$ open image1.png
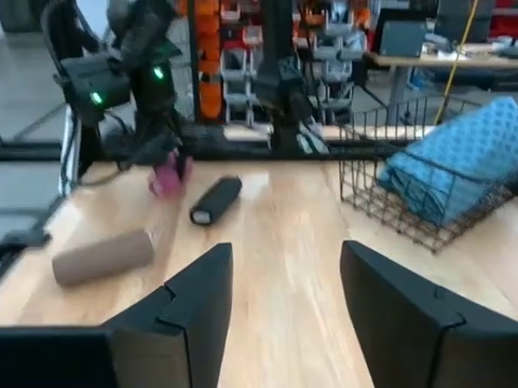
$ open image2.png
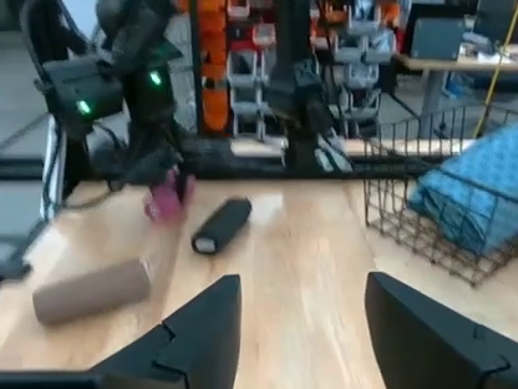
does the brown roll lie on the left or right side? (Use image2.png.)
left
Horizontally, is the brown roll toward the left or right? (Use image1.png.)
left
